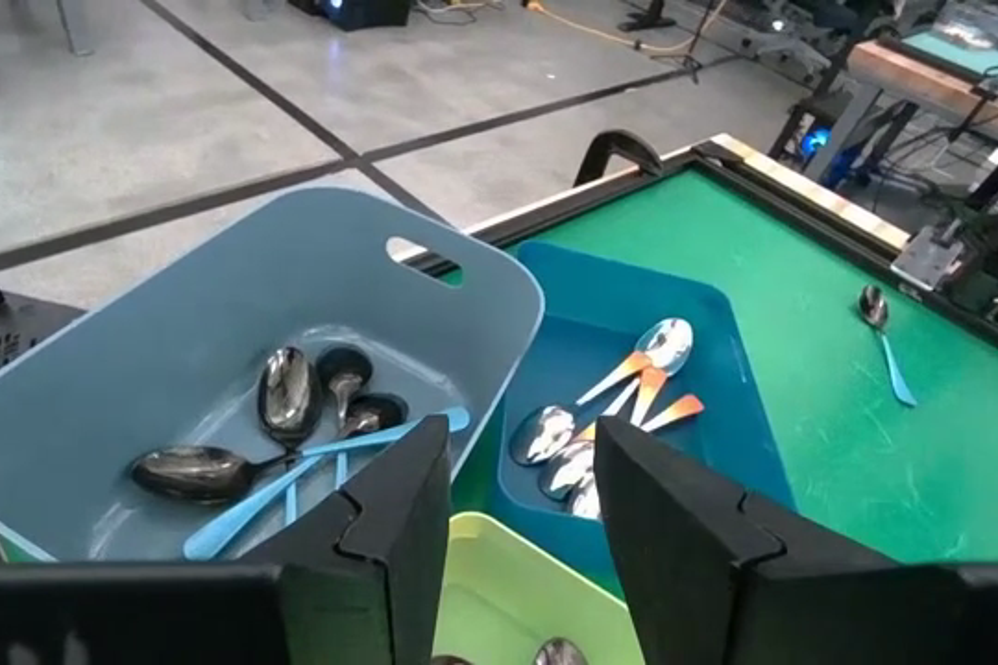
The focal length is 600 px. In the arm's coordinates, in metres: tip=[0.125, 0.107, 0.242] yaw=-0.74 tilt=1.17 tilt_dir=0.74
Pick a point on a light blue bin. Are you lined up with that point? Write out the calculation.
Light blue bin: at (148, 379)
Spot straight below the gripper: below the picture
Offset right in the picture ≈ -0.147 m
Offset up in the picture ≈ 0.151 m
Picture right, in the arm's axes = (cos(yaw), sin(yaw)) = (cos(-0.74), sin(-0.74)) = (0.738, -0.674)
Picture up, in the arm's axes = (-sin(yaw), cos(yaw)) = (0.674, 0.738)
Move = offset right × picture right + offset up × picture up = -0.147 × (0.738, -0.674) + 0.151 × (0.674, 0.738) = (-0.007, 0.211) m
Target = tip + move = (0.125, 0.107) + (-0.007, 0.211) = (0.118, 0.318) m
Distance to move = √((-0.007)² + 0.211²) = 0.211 m
Lined up (within 0.02 m)? 0.211 ≥ 0.02, so no
